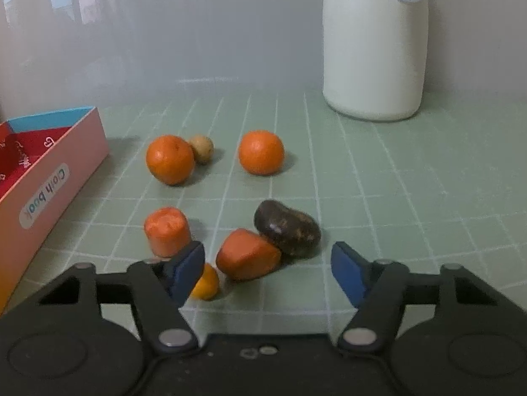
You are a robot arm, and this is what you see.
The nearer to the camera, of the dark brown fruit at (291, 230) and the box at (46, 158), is the dark brown fruit.
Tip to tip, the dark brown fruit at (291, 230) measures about 4.1 cm.
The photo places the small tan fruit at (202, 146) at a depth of 27.8 cm.
